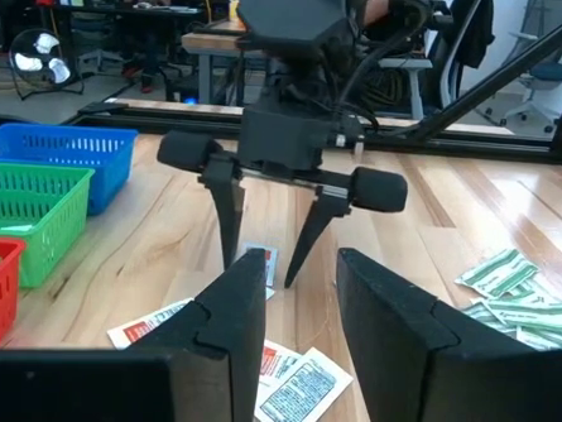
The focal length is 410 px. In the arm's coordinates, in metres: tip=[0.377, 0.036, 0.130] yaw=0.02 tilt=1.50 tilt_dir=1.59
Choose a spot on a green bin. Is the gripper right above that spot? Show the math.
Green bin: at (20, 201)
Spot straight below the gripper: below the picture
Error right in the picture ≈ -0.235 m
Error up in the picture ≈ 0.249 m
Picture right, in the arm's axes = (cos(yaw), sin(yaw)) = (cos(0.02), sin(0.02)) = (1.000, 0.020)
Picture up, in the arm's axes = (-sin(yaw), cos(yaw)) = (-0.020, 1.000)
Move = error right · picture right + error up · picture up = -0.235 · (1.000, 0.020) + 0.249 · (-0.020, 1.000) = (-0.240, 0.244) m
Goal = tip + move = (0.377, 0.036) + (-0.240, 0.244) = (0.137, 0.280) m
Length of the move = √((-0.240)² + 0.244²) = 0.342 m
Lined up (within 0.02 m)? 0.342 ≥ 0.02, so no
